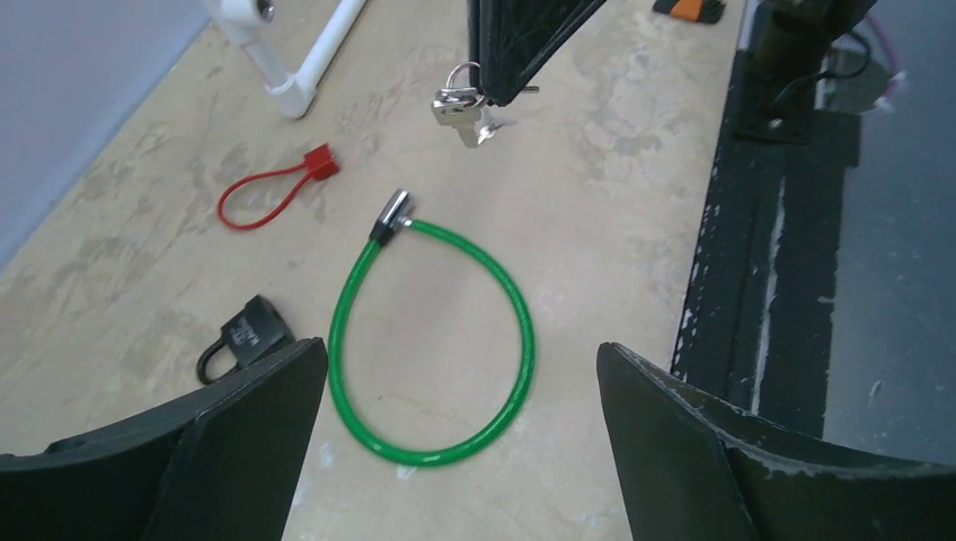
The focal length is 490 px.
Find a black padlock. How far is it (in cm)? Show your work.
Pixel: (257, 335)
Edges: (198, 359), (280, 316)
Size in the image = √((280 - 198)² + (359 - 316)²) = 93 px
Actual size ≈ 8.7 cm
Depth = focal length × actual size / size in the image = 490 × 8.7 / 93 = 45.8 cm
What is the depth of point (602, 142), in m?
0.506
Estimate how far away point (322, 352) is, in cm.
14.9
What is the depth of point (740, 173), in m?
0.464
